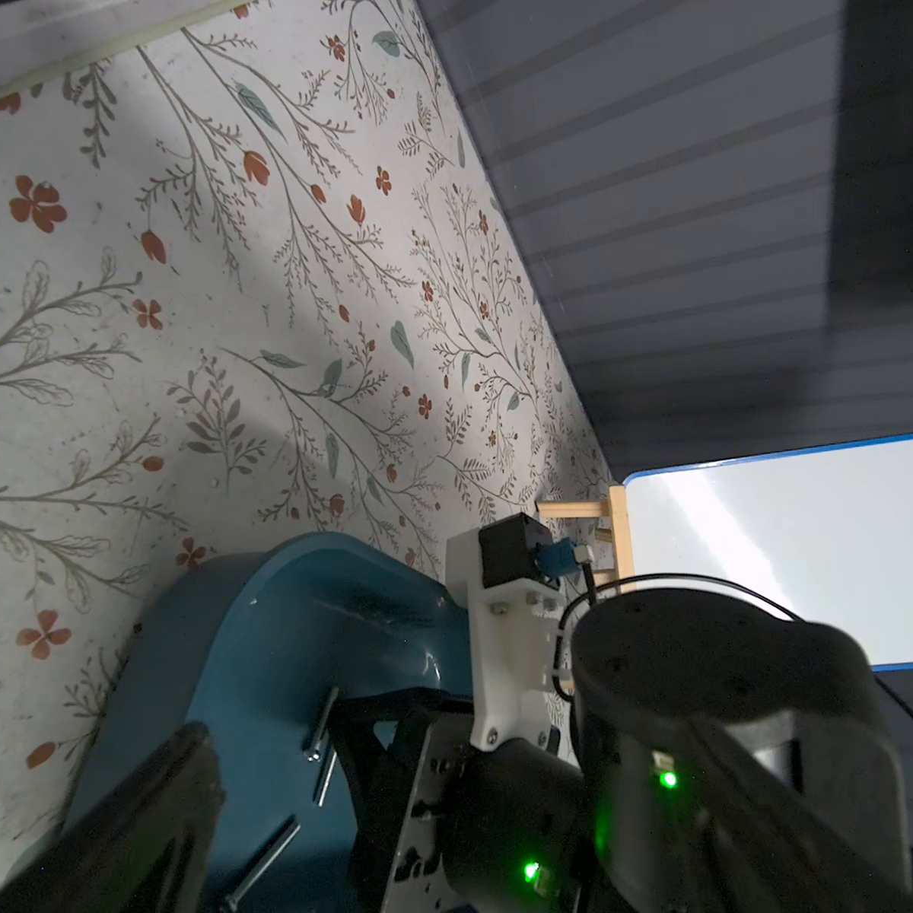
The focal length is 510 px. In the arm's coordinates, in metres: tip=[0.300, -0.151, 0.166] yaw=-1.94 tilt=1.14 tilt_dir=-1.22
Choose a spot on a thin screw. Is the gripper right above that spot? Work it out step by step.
Thin screw: pixel (322, 724)
Spot straight below the gripper: (67, 662)
Gap right in the picture ~ 0.114 m
Gap up in the picture ~ -0.046 m
Picture right, in the arm's axes = (cos(yaw), sin(yaw)) = (cos(-1.94), sin(-1.94)) = (-0.361, -0.933)
Picture up, in the arm's axes = (-sin(yaw), cos(yaw)) = (0.933, -0.361)
Move = gap right * picture right + gap up * picture up = 0.114 * (-0.361, -0.933) + (-0.046) * (0.933, -0.361) = (-0.084, -0.090) m
New position = tip + move = (0.300, -0.151) + (-0.084, -0.090) = (0.216, -0.241) m
Distance to move = sqrt((-0.084)**2 + (-0.090)**2) = 0.123 m
Lined up (within 0.02 m)? 0.123 >= 0.02, so no
